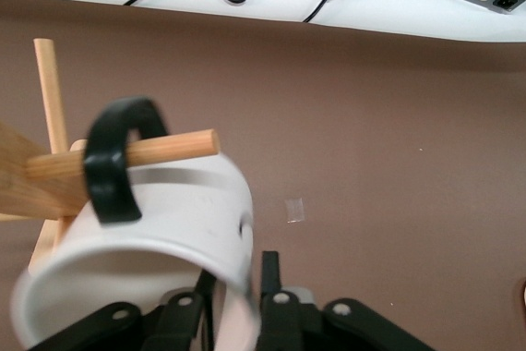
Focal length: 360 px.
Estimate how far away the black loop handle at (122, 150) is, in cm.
14.2
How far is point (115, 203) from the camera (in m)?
0.127
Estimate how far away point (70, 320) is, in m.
0.162
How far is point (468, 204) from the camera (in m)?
0.522
